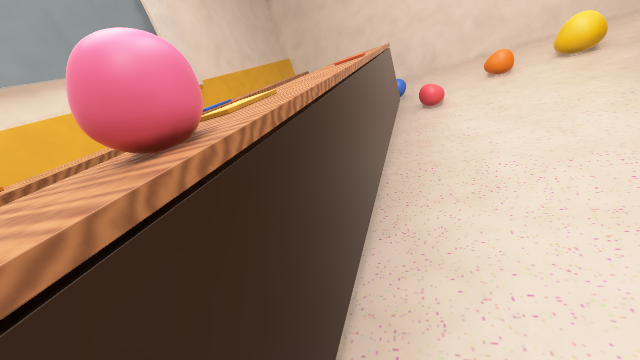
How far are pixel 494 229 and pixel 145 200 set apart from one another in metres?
1.21

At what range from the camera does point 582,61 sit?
9.089ft

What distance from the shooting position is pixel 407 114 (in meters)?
3.06

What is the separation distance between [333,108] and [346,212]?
0.41m

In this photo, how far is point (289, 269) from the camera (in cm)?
64.0

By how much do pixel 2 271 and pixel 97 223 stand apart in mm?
80

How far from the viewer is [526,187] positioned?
1295 mm

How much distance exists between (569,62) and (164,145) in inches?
151.86

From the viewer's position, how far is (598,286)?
798mm

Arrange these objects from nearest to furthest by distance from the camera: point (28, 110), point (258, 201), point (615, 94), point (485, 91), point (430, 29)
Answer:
point (258, 201) → point (615, 94) → point (28, 110) → point (485, 91) → point (430, 29)

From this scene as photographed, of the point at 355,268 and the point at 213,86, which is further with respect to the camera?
the point at 213,86

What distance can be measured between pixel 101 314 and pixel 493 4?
19.403 ft

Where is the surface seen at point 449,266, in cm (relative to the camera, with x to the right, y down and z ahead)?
(47.5, 31.7, 102.8)

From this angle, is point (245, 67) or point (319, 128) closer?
point (319, 128)

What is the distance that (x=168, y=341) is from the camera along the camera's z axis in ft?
1.18

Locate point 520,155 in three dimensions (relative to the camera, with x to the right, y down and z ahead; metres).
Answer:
(1.118, -0.137, 1.563)

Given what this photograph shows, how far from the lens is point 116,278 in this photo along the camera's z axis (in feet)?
1.03

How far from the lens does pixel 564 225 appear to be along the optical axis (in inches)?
40.55

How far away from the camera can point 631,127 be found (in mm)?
1463

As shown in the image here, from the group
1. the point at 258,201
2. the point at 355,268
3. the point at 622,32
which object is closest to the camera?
the point at 258,201

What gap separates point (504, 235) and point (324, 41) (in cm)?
529.8

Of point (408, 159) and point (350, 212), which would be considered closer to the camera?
point (350, 212)

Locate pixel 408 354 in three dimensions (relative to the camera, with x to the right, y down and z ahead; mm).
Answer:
(251, 495, 796)
